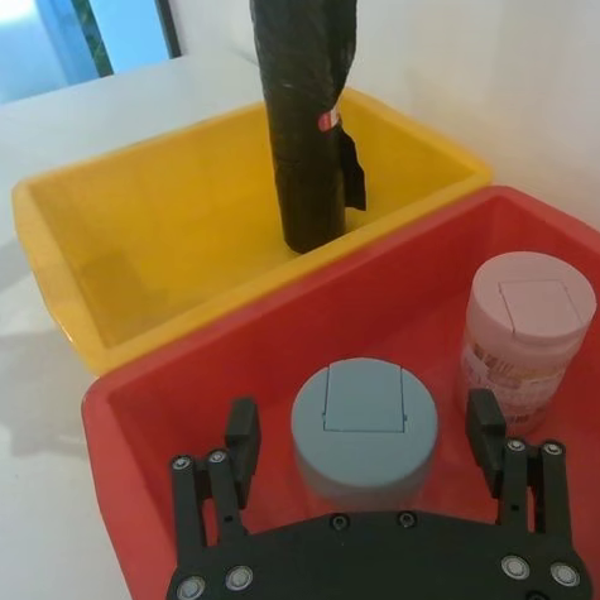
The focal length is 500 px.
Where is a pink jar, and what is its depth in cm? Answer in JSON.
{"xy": [533, 306], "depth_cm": 19.3}
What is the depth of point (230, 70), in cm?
57.8
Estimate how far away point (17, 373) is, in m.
0.28
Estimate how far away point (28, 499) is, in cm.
23.1
